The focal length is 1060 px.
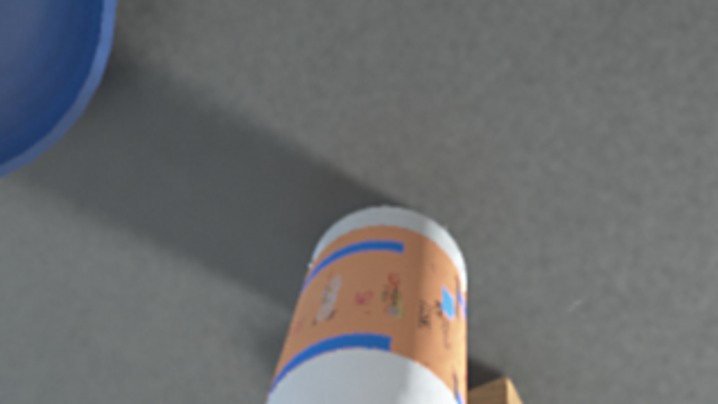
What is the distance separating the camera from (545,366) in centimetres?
35.2

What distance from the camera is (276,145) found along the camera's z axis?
1.090ft

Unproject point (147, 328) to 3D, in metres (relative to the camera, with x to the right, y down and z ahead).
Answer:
(-0.069, 0.042, 0.360)

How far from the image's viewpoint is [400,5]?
12.31 inches

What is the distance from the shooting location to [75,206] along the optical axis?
346mm

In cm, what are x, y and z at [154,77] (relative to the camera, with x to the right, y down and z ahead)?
(-6.0, -3.7, 32.8)

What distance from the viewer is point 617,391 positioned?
1.160ft

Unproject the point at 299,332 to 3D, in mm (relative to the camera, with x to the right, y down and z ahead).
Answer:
(-15, 34, 277)

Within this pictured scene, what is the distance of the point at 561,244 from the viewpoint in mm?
336

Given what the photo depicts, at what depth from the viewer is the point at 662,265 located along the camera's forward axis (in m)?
0.34

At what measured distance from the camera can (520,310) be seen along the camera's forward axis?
1.134ft

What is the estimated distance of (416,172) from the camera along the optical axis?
33.1 centimetres
